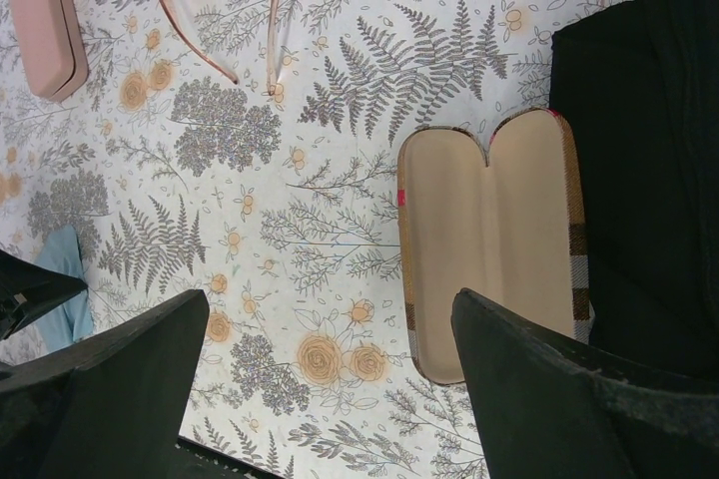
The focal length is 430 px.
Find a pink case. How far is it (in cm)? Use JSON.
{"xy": [53, 55], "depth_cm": 44.9}
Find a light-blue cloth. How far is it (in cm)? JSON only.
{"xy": [65, 324], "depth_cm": 48.3}
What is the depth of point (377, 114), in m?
0.32
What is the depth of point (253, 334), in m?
0.37
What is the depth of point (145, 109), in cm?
43.0
